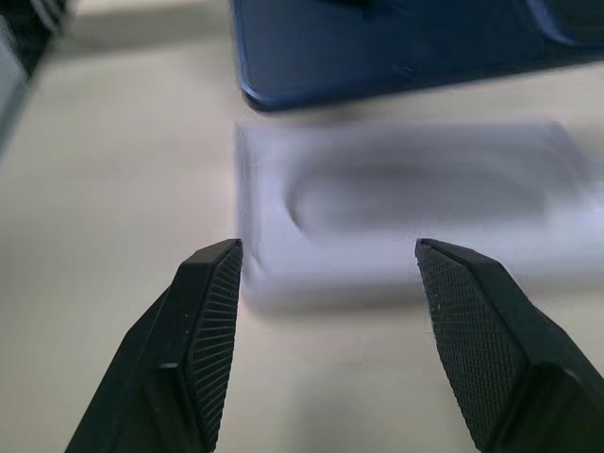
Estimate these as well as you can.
Operator: depth from camera for the point at (288, 217)
In cm, please. Just the number.
Robot: 18.1
Operator: depth from camera for the point at (293, 159)
In cm, please. Just the number.
Robot: 20.4
Operator: depth from camera for the point at (189, 266)
In cm, please. Just the number.
Robot: 7.6
Operator: depth from camera for the point at (207, 298)
In cm, please. Just the number.
Robot: 6.9
